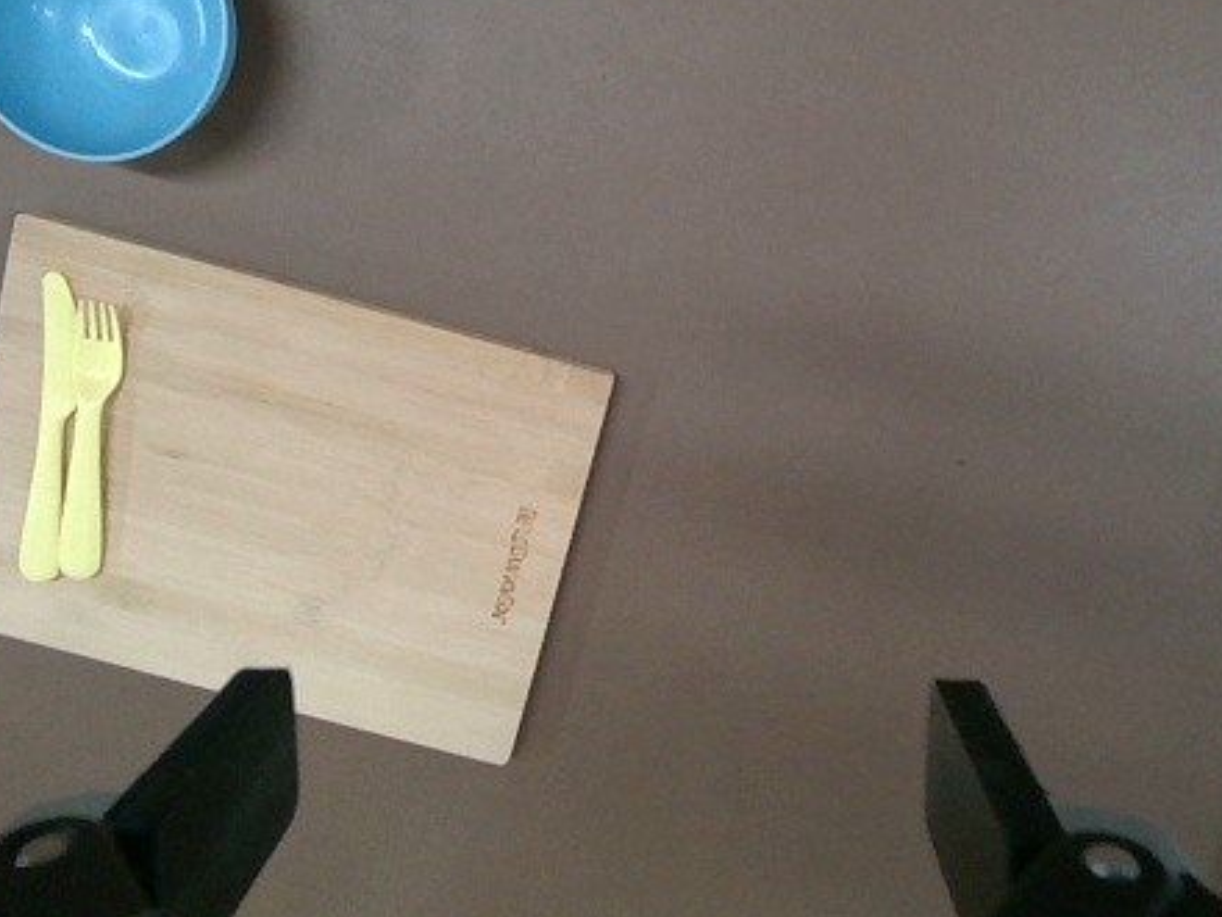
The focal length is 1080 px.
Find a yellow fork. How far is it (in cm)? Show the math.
Position in the image: (101, 340)
Opposite edges: (82, 577), (101, 303)
Span in the image = sqrt((101 - 82)**2 + (577 - 303)**2) = 275 px
Physical span ~ 15.4 cm
Distance = focal length * physical span / span in the image = 1080 * 15.4 / 275 = 60.5 cm
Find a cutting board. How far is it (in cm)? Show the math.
Position in the image: (348, 484)
Opposite edges: (212, 687), (316, 295)
Span in the image = sqrt((316 - 212)**2 + (687 - 295)**2) = 406 px
Physical span ~ 23.4 cm
Distance = focal length * physical span / span in the image = 1080 * 23.4 / 406 = 62.2 cm
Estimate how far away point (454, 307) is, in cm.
58.8
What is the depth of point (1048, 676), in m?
0.624
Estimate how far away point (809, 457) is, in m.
0.603
